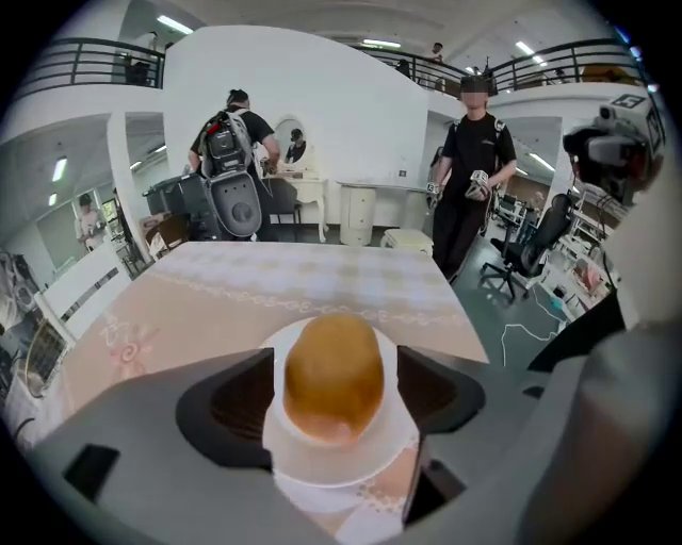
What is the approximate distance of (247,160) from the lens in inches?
32.20

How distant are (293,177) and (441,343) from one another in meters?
2.282

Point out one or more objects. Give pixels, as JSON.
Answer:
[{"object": "bun", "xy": [333, 366]}]

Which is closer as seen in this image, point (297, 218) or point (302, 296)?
point (302, 296)

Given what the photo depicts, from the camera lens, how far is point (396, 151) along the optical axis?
1.750 m

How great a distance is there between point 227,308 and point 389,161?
2364mm

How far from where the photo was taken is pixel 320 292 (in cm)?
23.1

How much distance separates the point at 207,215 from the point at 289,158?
124.6 cm

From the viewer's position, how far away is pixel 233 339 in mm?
160

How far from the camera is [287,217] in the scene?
7.511ft

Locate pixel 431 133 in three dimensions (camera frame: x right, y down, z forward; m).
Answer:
(1.235, -1.894, 1.626)

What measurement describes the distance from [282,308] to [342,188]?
1.733m

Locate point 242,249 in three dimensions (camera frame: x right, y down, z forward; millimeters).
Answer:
(-229, -51, 339)

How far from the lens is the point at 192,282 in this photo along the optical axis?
238mm

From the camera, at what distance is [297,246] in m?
0.348

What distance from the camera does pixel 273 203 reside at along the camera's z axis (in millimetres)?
1691

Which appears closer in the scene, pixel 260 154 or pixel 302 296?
pixel 302 296

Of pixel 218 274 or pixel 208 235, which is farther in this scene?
pixel 208 235
